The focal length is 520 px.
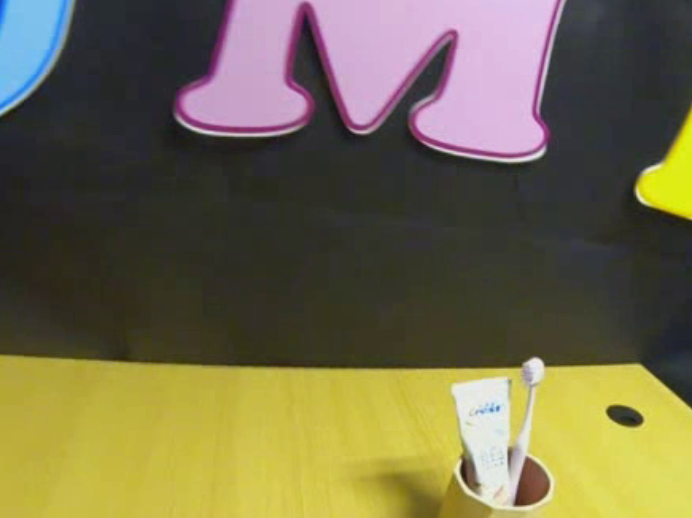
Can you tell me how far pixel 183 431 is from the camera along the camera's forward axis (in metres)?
0.483

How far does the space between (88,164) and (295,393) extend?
1.208 ft

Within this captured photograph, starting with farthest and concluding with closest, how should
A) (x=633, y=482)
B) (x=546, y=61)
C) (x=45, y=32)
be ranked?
1. (x=633, y=482)
2. (x=546, y=61)
3. (x=45, y=32)

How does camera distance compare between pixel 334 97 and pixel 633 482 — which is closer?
pixel 334 97

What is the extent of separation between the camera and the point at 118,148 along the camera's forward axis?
38.2cm

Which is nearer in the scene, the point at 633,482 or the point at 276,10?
the point at 276,10

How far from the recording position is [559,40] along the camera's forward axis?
0.379m

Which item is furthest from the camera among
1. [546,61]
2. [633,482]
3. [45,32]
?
[633,482]

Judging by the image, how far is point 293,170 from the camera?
419 mm

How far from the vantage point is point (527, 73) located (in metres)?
0.392

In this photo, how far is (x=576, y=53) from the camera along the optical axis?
38.5cm

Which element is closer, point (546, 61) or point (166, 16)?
point (166, 16)

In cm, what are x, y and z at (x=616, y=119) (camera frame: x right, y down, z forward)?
(24.9, -16.0, 42.2)

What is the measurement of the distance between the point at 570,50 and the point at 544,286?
0.928 feet

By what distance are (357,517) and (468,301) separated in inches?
10.70

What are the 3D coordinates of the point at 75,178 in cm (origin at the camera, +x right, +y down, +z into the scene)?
(-23.0, -8.4, 38.7)

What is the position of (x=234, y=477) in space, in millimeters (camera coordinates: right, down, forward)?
(-110, 228, 430)

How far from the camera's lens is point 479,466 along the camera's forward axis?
1.026 feet

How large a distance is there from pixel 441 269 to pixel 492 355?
158 mm

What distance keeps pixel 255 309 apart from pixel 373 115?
0.795 ft

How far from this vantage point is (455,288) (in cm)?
50.9

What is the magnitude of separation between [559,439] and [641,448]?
0.119 m

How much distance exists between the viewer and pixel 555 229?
481 millimetres
